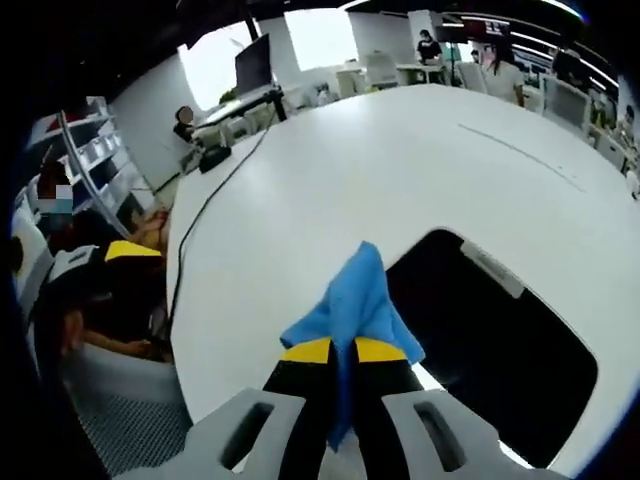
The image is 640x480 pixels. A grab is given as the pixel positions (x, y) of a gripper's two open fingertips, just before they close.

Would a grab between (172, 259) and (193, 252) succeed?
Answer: Yes

